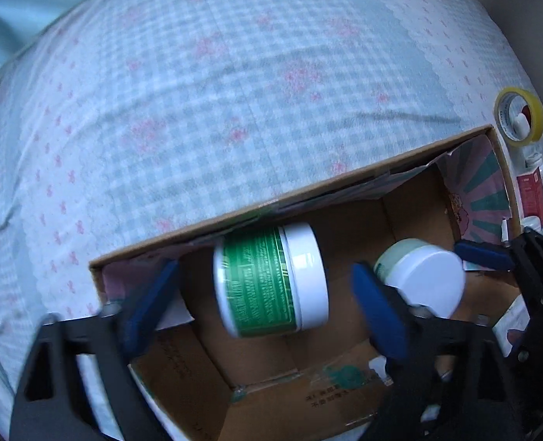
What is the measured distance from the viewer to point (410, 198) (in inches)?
8.33

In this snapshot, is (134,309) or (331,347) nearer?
(134,309)

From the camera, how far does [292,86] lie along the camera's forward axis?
20.9 cm

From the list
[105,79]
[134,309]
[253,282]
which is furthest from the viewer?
[105,79]

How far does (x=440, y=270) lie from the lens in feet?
0.387

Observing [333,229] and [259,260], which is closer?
[259,260]

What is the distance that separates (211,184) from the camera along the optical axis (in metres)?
0.205

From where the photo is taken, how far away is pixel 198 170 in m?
0.204

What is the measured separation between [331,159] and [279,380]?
0.711 ft

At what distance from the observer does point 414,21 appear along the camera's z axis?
218mm

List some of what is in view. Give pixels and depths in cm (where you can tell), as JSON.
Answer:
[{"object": "white lid", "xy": [422, 275]}, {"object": "yellow tape roll", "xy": [519, 119]}, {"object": "sheet", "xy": [189, 96], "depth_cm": 20.4}, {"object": "red carton", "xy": [533, 193]}, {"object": "green-labelled jar", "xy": [259, 282], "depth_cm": 13.9}, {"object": "open cardboard box", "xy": [305, 193], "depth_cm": 11.4}]

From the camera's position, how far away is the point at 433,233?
0.214 m

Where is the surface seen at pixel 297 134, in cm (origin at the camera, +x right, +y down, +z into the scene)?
(2.4, -7.9, 20.9)

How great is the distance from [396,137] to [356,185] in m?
0.137

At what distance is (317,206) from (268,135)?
0.274 feet

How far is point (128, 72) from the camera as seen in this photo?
200 mm

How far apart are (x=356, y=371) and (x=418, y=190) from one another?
182 millimetres

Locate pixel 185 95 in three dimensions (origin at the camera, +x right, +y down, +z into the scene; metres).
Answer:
(-0.086, -0.123, 0.204)
